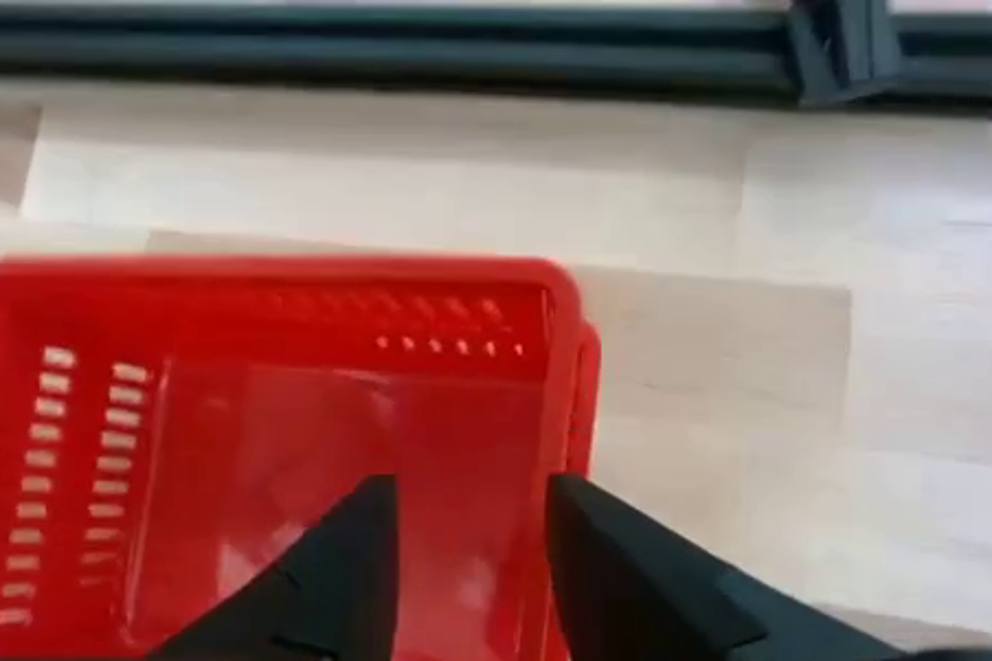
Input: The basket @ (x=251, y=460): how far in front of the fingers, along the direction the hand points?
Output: Still 0.113 m.
